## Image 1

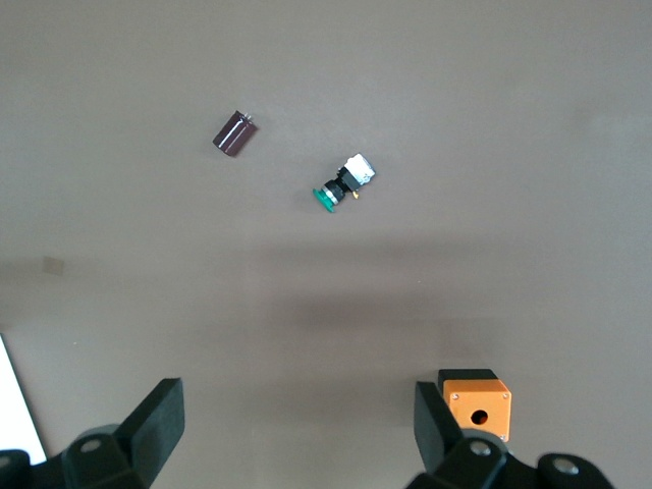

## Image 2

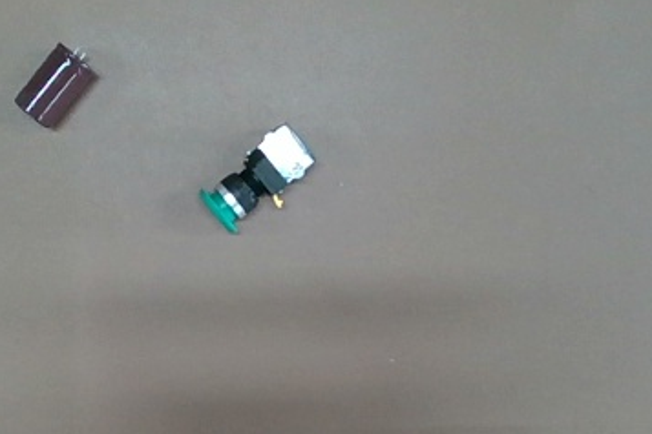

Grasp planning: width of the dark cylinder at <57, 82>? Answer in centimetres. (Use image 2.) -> 3.2
